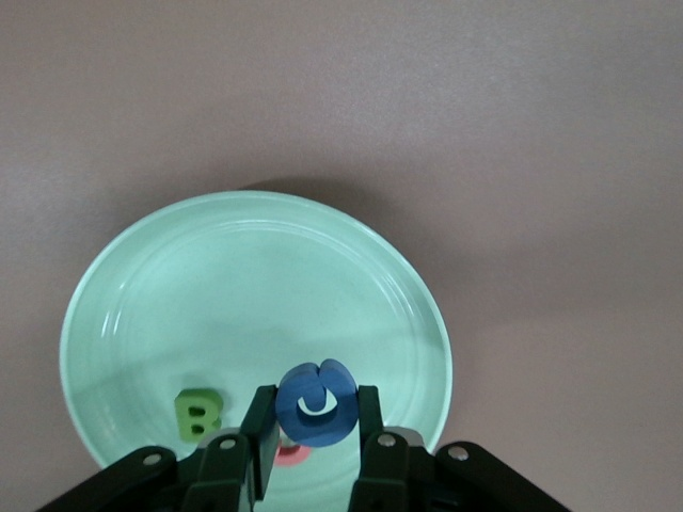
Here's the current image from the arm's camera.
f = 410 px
Between the spot at pixel (200, 72) and the spot at pixel (201, 356), how much farther out is the latter in cm?
Answer: 3.4 centimeters.
I wonder if the spot at pixel (141, 402) is further away from the camera than the blue letter @ (316, 403). (Y/N)
Answer: Y.
At what distance from the camera does the spot at pixel (479, 449) appear in cm?
Answer: 11.0 centimeters.
If I drew a straight line from the blue letter @ (316, 403) to the spot at pixel (479, 449), how long would it be in cm?
Answer: 6.2 centimeters.
How far do you reckon the spot at pixel (201, 356) is from the spot at pixel (278, 64) in cm?
Answer: 15.9 centimeters.
Camera distance of the spot at pixel (278, 64) in cm?
Answer: 19.5 centimeters.
